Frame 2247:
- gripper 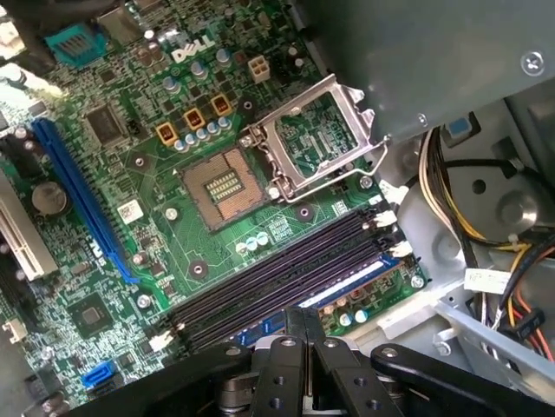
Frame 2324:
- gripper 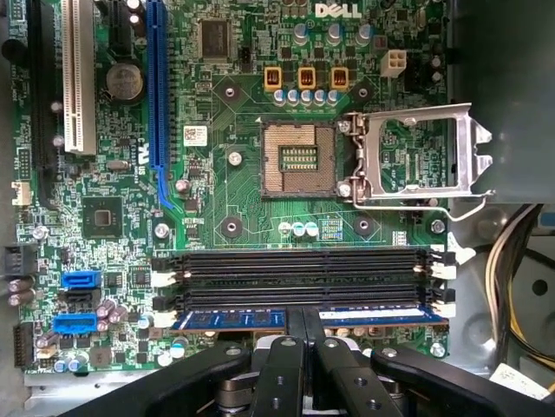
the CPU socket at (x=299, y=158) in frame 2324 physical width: 0.041 m
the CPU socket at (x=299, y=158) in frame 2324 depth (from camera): 0.194 m
